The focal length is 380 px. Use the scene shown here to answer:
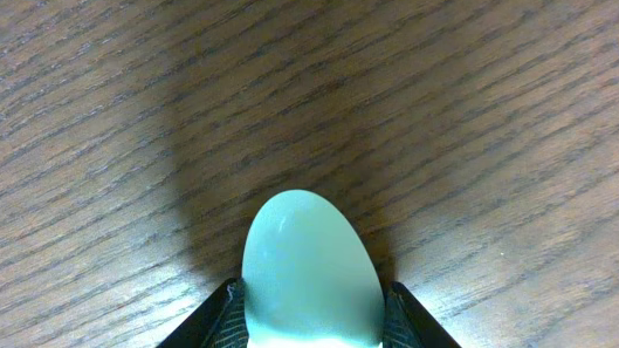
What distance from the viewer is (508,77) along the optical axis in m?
0.081

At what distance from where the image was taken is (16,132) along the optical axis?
84 mm

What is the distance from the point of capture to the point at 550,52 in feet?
0.261

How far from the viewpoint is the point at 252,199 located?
8.9cm

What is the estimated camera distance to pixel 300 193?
0.088 m

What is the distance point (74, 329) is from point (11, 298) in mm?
17

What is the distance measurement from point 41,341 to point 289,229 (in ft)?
0.246

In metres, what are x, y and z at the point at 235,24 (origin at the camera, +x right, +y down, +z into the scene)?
(-0.015, -0.031, 0.078)

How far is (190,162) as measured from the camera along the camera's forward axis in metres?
0.086

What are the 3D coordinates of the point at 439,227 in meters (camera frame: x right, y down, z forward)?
(0.031, 0.013, 0.091)

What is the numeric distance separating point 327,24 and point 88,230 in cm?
7.3

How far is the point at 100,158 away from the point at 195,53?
0.033 metres

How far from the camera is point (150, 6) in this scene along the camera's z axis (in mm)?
77

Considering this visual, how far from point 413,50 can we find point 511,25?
0.82 inches

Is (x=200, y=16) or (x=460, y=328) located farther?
(x=460, y=328)

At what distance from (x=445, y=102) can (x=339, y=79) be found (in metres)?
0.024

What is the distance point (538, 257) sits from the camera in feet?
0.306

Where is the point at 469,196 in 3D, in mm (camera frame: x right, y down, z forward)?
(38, 5, 89)

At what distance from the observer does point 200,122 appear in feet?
0.274
